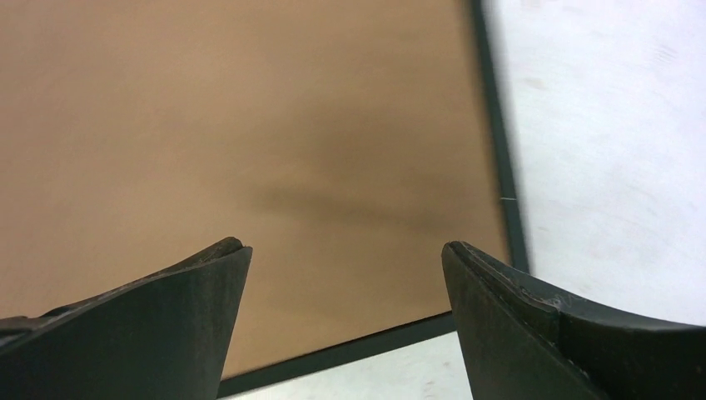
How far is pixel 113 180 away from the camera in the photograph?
222 millimetres

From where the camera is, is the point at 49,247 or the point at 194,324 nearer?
the point at 194,324

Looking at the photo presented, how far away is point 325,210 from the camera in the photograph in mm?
238

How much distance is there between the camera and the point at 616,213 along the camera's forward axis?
26.2 centimetres

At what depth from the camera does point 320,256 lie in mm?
247

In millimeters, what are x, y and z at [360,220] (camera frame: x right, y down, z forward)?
(7, 14, 243)

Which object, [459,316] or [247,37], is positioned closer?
[459,316]

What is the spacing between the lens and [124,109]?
21.2 cm

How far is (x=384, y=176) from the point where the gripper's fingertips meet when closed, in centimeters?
9.4

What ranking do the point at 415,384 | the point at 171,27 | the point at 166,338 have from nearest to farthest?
1. the point at 166,338
2. the point at 171,27
3. the point at 415,384

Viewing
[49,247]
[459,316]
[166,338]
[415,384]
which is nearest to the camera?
[166,338]

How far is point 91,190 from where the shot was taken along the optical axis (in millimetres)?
222

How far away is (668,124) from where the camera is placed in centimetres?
25.0

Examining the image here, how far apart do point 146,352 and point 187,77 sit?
6.96 inches

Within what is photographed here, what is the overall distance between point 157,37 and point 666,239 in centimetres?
37.8

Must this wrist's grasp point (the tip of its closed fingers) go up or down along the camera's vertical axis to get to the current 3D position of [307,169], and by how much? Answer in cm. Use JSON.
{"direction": "up", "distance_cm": 3.7}

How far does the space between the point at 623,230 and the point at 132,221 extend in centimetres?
34.4

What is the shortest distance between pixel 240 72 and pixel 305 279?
0.139 metres

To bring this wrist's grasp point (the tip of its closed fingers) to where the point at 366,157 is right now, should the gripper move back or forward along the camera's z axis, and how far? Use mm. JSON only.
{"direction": "forward", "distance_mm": 79}

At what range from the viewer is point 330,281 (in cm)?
25.2

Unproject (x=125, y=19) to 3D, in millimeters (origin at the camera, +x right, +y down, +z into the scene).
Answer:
(-125, -100, 198)

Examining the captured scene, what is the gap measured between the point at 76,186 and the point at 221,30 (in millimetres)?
131

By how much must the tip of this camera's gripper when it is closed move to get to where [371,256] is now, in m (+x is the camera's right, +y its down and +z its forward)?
(0.018, 0.021, 0.101)

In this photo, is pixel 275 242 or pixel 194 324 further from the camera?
pixel 275 242

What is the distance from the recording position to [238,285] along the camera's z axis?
139 mm

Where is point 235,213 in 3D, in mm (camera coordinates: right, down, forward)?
(-75, 9, 235)

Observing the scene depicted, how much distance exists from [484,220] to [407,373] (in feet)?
0.434
